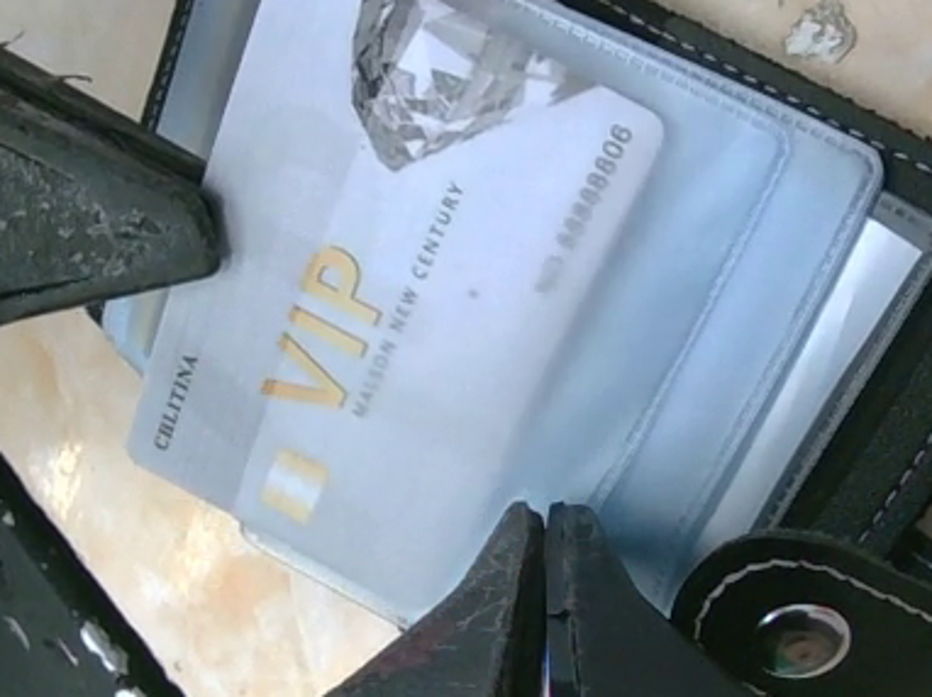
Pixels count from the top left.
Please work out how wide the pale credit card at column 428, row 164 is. The physical width of the pale credit card at column 428, row 164 comes out to 2.0 inches.
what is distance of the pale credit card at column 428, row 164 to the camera The depth of the pale credit card at column 428, row 164 is 5.5 inches.
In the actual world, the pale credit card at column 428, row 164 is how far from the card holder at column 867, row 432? Going straight from the pale credit card at column 428, row 164 to the card holder at column 867, row 432 covers 2.6 inches.
